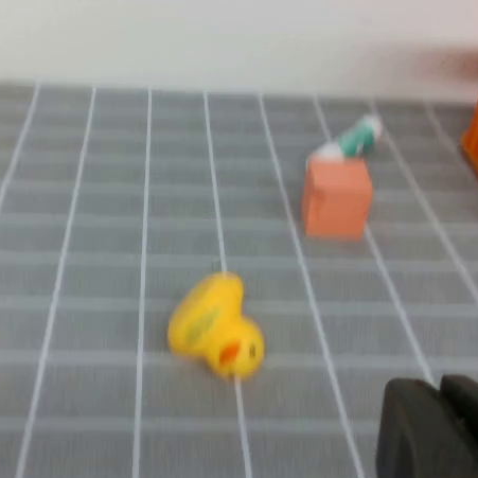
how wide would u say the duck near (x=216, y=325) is 42 millimetres
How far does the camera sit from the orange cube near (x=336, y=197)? 400 millimetres
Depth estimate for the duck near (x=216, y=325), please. 307 millimetres
